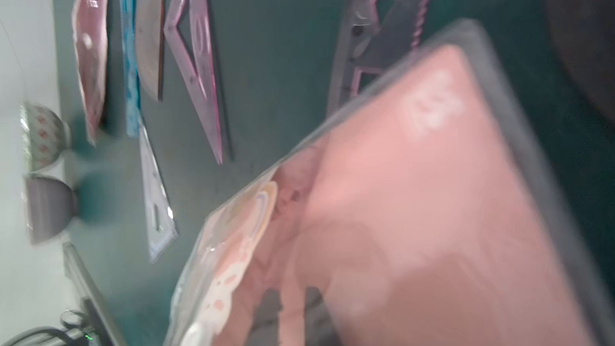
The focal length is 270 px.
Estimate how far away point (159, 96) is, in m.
0.257
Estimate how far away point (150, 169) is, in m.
0.281
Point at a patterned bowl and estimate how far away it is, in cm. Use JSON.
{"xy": [45, 131], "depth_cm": 48.7}
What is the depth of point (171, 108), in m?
0.242
